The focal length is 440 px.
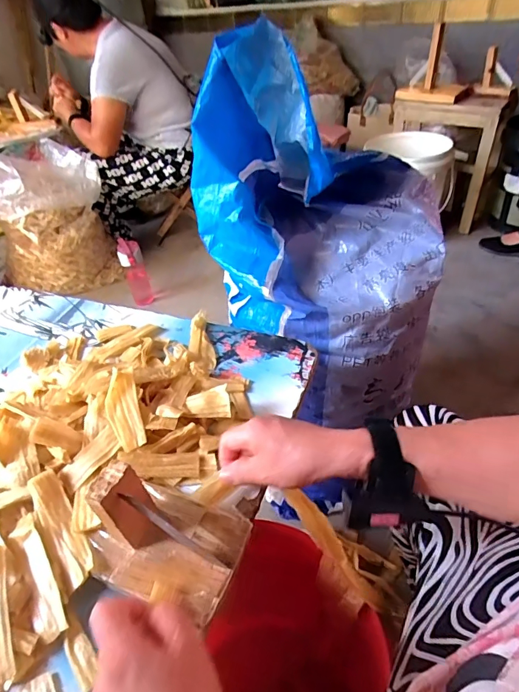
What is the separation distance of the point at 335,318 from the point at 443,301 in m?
0.85

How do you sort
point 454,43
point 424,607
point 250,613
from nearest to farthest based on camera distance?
1. point 424,607
2. point 250,613
3. point 454,43

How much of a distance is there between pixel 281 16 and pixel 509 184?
1343 millimetres

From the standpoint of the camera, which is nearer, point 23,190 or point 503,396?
point 503,396

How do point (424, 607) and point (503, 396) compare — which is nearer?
point (424, 607)

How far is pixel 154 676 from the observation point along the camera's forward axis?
25.3 cm

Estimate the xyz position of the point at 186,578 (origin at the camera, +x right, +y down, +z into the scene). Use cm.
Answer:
(-5.8, 18.3, 34.7)

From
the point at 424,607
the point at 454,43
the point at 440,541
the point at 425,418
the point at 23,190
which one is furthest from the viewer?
the point at 454,43

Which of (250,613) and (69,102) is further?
(69,102)

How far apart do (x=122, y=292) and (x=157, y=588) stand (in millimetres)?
1377

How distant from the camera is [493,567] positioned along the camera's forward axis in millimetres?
430

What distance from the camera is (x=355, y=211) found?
65.1 cm

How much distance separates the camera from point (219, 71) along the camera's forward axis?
0.48 metres

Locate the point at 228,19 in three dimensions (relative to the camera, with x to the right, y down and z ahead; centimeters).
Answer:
(-14.4, -150.0, 203.1)

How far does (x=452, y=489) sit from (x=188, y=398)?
26.7cm

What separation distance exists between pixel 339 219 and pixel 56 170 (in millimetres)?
1055

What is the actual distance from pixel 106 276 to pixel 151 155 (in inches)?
16.82

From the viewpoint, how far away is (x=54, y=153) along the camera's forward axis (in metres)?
1.37

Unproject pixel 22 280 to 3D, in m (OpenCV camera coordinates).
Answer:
(-0.780, -0.215, 1.454)

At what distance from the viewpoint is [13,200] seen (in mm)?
1263

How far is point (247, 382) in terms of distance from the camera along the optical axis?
530 millimetres

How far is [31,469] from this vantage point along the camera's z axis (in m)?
0.41

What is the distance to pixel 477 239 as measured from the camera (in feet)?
5.05
